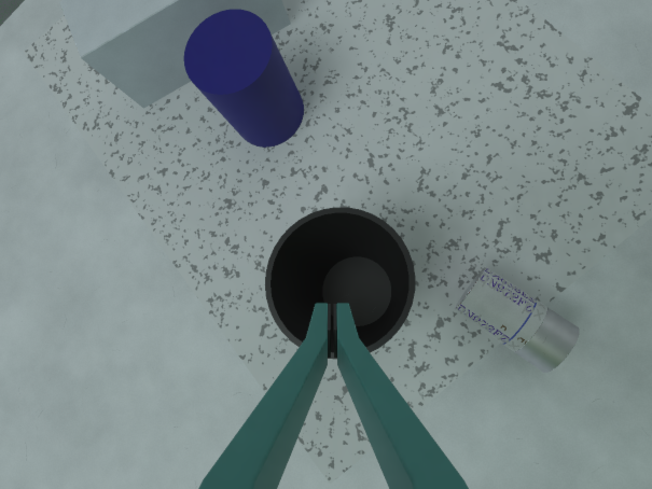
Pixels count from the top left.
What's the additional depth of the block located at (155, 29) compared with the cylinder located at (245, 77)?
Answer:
4.1 cm
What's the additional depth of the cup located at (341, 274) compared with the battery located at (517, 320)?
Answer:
5.2 cm
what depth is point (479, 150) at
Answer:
29.5 cm
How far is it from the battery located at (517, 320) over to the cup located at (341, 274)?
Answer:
11.3 cm
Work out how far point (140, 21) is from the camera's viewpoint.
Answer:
27.9 cm
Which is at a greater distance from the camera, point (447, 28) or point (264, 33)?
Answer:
point (447, 28)
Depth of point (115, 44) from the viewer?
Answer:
28.6 cm
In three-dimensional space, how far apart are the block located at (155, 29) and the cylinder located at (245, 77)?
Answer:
9.3 cm
